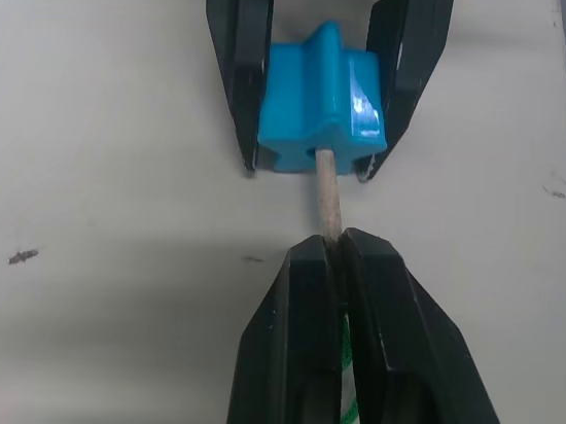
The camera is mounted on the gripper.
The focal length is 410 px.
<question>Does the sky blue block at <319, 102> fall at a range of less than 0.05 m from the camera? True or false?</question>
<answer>False</answer>
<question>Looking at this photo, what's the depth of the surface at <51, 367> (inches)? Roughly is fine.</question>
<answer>About 4 in</answer>
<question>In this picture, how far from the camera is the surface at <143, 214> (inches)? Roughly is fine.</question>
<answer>About 5 in</answer>
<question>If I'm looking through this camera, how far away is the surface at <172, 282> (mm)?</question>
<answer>About 114 mm</answer>
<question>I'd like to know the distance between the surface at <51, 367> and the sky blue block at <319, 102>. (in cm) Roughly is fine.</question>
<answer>About 10 cm</answer>
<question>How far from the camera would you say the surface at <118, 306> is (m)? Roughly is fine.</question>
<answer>About 0.11 m</answer>
